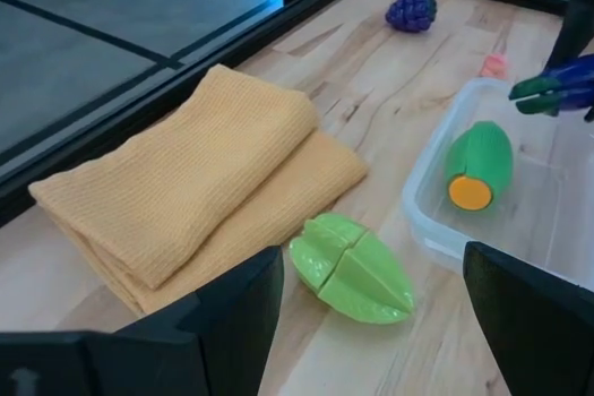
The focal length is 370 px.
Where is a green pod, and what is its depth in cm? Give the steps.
Position in the image: (349, 267)
Edges: (305, 224), (401, 320)
Size in pixels = √((401 - 305)² + (320 - 224)²) = 136 px
True size ≈ 7.7 cm
Depth = focal length · true size / size in pixels = 370 · 7.7 / 136 = 20.9 cm
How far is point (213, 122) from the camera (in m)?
0.284
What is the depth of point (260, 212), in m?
0.247
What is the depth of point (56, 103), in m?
1.682
